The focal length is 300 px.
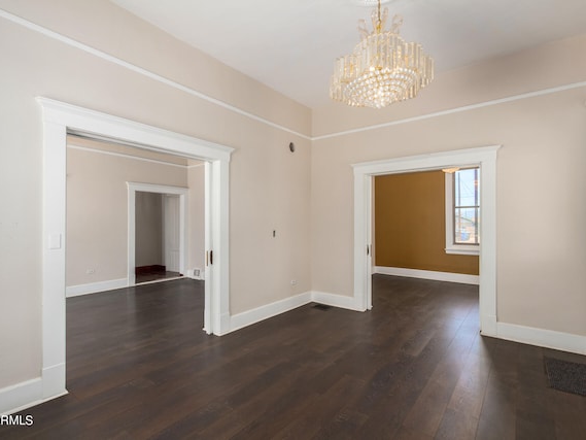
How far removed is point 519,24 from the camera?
302cm

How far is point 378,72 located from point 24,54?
2.65m

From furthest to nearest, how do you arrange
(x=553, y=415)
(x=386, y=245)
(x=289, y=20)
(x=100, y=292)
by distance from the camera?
(x=386, y=245)
(x=100, y=292)
(x=289, y=20)
(x=553, y=415)

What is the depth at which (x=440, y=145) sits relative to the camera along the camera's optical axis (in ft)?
13.2

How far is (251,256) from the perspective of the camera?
4148mm

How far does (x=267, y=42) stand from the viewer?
3.36 meters

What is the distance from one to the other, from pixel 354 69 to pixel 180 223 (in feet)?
20.3

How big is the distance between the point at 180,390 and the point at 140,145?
2259mm

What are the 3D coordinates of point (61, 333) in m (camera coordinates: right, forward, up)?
(-1.83, 2.39, -0.90)

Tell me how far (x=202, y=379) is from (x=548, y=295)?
3.68 meters

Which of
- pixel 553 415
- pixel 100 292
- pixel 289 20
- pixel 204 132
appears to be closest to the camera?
pixel 553 415

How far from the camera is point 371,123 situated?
181 inches

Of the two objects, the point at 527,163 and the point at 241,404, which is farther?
the point at 527,163

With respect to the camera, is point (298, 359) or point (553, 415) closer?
point (553, 415)

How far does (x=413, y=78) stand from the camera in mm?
2403

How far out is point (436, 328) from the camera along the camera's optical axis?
3899 mm

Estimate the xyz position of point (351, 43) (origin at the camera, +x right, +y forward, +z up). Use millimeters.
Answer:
(648, 3359, 1946)

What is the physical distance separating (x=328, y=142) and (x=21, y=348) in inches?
175

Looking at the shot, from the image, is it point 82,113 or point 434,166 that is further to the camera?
point 434,166

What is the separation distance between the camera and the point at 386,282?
6831 mm

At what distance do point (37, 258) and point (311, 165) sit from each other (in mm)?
3923

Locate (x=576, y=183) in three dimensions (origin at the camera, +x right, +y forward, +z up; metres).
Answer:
(2.94, 3.18, 0.37)

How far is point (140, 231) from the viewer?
8821mm
